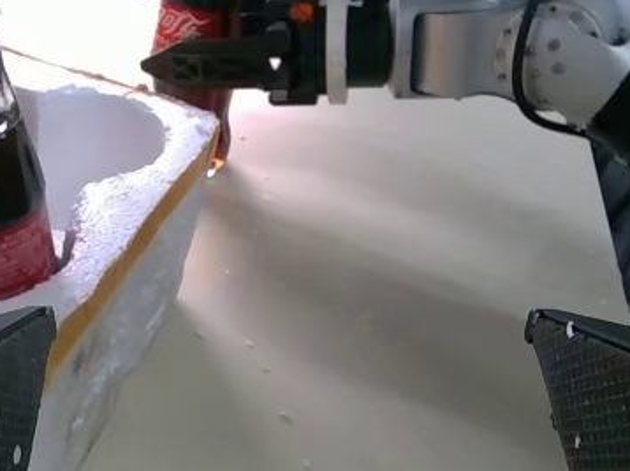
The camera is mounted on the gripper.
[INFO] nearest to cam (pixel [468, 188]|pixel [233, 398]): pixel [233, 398]
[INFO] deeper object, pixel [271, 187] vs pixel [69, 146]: pixel [271, 187]
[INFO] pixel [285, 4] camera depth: 38.8 cm
